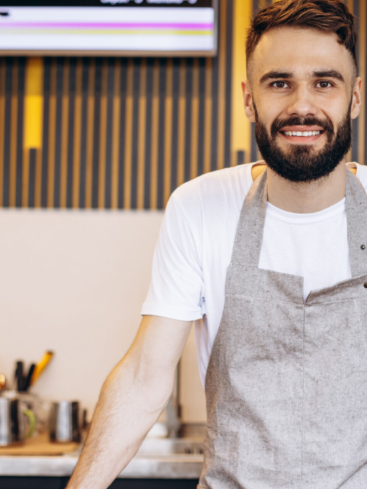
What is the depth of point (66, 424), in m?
2.182
